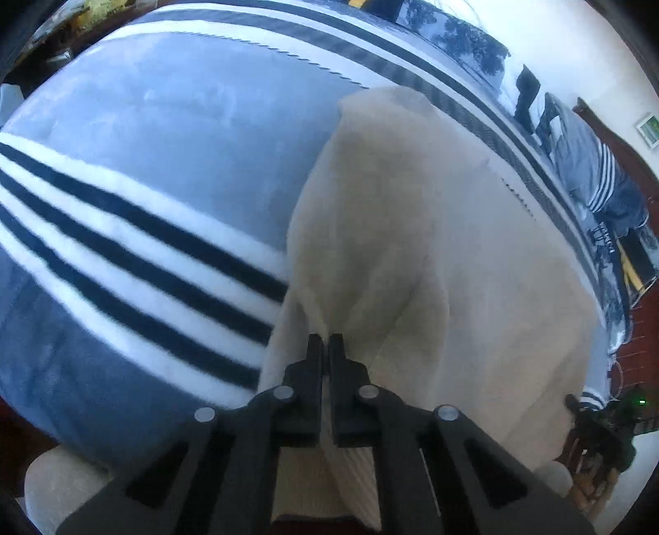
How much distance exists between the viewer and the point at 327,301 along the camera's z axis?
135mm

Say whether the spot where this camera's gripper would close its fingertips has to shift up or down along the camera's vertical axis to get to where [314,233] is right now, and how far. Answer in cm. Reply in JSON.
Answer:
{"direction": "up", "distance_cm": 5.8}

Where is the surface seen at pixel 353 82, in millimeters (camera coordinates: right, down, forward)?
(33, -226, 233)

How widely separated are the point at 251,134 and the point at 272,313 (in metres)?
0.134

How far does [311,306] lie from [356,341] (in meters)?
0.031

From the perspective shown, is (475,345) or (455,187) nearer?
(475,345)

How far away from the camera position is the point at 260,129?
170mm

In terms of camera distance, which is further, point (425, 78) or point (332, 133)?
point (425, 78)

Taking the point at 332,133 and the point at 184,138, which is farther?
the point at 332,133

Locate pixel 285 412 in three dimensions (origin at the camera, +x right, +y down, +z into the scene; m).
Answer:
(-0.012, 0.043, 0.070)

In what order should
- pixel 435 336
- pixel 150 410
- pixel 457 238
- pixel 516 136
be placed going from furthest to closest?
pixel 516 136 → pixel 457 238 → pixel 435 336 → pixel 150 410

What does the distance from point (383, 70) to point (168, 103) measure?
0.298m

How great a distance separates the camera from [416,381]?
0.432 feet

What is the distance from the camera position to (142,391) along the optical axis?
0.329ft

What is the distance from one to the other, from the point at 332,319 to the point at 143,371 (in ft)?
0.362

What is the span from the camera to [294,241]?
0.142 metres

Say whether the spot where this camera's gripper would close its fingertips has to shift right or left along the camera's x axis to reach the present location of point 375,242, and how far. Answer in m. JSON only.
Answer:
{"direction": "right", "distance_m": 0.030}

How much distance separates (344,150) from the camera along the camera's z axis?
161 millimetres

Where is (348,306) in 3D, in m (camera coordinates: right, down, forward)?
(0.013, 0.018, 0.137)

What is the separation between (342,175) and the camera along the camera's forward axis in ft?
0.510

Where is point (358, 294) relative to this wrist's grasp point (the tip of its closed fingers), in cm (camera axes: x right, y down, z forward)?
(1.9, -2.4, 0.9)

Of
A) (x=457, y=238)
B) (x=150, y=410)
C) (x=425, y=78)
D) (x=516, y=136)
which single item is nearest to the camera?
(x=150, y=410)

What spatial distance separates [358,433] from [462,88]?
66.3 centimetres

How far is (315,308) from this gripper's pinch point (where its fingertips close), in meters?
0.018

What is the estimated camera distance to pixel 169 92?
0.154 m

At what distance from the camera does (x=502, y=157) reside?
0.324m

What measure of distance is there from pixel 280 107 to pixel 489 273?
236mm
